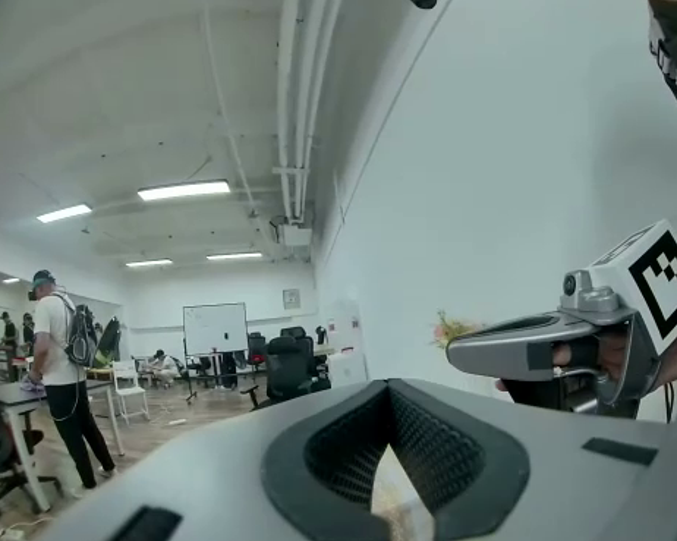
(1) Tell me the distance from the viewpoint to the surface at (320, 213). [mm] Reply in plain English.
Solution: The surface at (320, 213) appears at a camera distance of 3112mm.
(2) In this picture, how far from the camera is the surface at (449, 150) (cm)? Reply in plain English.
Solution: Seen from the camera, the surface at (449, 150) lies at a depth of 57.0cm.
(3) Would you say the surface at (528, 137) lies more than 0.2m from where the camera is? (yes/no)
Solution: yes
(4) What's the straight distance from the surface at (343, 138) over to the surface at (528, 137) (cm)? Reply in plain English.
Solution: The straight-line distance between the surface at (343, 138) and the surface at (528, 137) is 163.4cm.
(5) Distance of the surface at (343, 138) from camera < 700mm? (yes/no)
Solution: no
